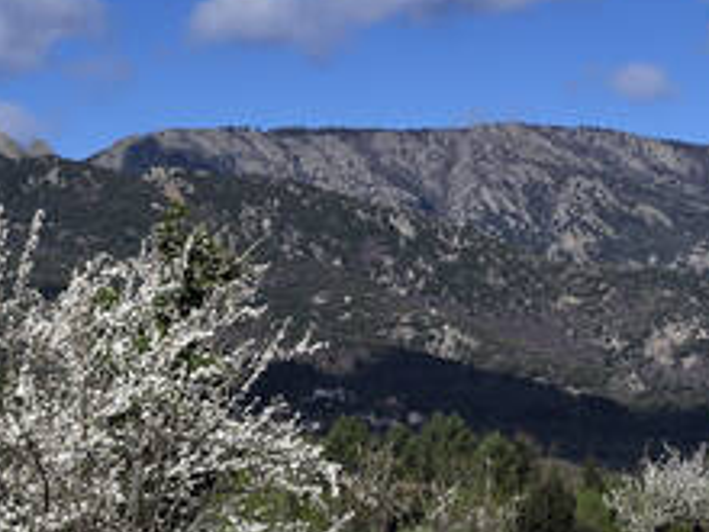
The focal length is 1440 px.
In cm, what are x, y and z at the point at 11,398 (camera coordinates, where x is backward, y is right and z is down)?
(-3122, -754, 290)

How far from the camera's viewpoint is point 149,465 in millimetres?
30684

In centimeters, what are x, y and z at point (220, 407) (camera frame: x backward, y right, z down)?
(-3320, -311, 329)

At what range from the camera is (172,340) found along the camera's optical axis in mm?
31586

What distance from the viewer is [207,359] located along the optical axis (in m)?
33.7

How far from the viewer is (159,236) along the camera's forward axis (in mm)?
36888

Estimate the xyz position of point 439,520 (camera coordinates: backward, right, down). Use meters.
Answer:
(-36.52, 2.14, 6.46)

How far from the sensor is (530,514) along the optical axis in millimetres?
75531

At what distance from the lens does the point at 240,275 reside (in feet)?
120

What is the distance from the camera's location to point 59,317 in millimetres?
31764

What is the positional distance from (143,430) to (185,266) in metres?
6.03

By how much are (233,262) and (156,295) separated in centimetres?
313

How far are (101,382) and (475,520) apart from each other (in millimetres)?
34826

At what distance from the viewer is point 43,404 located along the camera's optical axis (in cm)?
3045

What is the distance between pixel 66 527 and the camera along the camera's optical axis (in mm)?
29752

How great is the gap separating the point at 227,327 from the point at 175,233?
4039 mm

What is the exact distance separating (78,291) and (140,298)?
1422 mm

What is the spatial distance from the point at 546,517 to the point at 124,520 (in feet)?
164
